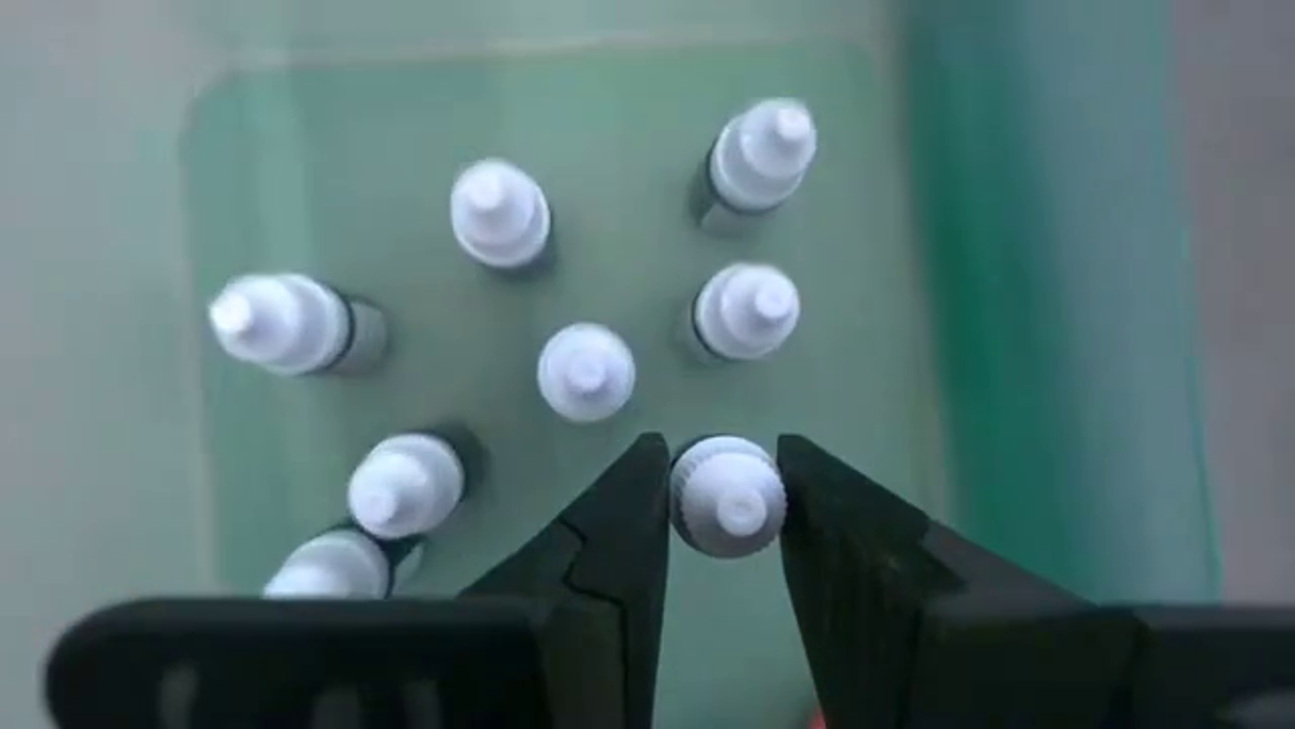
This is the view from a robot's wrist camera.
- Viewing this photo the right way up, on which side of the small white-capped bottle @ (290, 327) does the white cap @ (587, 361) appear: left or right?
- Right
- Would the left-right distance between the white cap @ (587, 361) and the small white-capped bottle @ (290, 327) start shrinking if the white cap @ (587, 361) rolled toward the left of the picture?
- Yes
